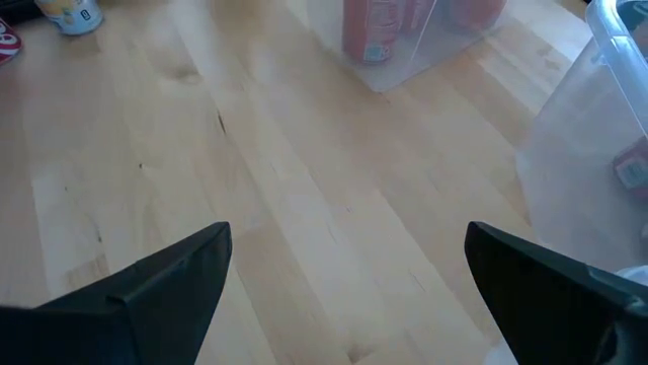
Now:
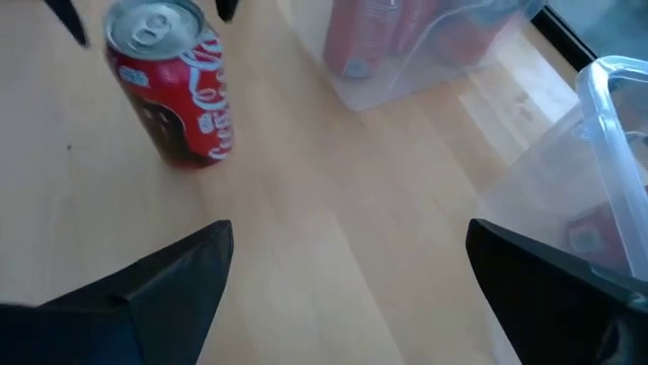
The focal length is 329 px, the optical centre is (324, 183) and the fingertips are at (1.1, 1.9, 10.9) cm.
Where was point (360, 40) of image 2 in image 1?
[375, 24]
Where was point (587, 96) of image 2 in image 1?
[598, 24]
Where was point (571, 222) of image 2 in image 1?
[616, 158]
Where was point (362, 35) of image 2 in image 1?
[376, 20]
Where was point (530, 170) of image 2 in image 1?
[560, 114]
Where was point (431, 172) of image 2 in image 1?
[465, 137]
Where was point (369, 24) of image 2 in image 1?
[380, 8]
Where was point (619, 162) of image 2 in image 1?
[638, 78]
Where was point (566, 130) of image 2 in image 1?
[588, 65]
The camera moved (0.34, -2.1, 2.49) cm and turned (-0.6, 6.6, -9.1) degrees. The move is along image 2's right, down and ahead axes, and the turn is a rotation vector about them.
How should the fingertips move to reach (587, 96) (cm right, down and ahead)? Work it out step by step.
Match in image 1: (598, 24)
Lens distortion: small
Corrected for the turn = (598, 24) rotated by (0.6, -6.6, 9.1) degrees = (560, 72)
Parallax in x = 560 - 587 = -27 px
Pixels from centre = 560 - 324 = 236 px
Depth = (focal length · move right - pixels from centre · move ahead) / parallax = (329 · 0.34 - 236 · 2.49) / (-27) = (111.86 - 587.64) / (-27) = -475.78 / (-27) = 17.6 cm
Right of the camera ≈ 14.3 cm
Down from the camera ≈ -4.7 cm
Offset = (right, down, depth) - fingertips = (14.3, -4.7, 17.6) - (1.1, 1.9, 10.9) = (13.2, -6.6, 6.7) cm
Between the fingers? no
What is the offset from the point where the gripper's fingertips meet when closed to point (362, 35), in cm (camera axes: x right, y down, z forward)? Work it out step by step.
Match in image 1: (376, 20)
Lens distortion: small
Corrected for the turn = (376, 20) rotated by (0.6, -6.6, 9.1) degrees = (363, 26)
Parallax in y = 26 - 35 = -9 px, too small to triangulate
Depth ≈ 29.3 cm
Right of the camera = (x - centre x) · depth / focal length = (362 - 324) · 29.3 / 329 = 3.4 cm
Down from the camera = (y - centre y) · depth / focal length = (35 - 183) · 29.3 / 329 = -13.2 cm
Offset = (right, down, depth) - fingertips = (3.4, -13.2, 29.3) - (1.1, 1.9, 10.9) = (2.3, -15.1, 18.4) cm
Between the fingers? no
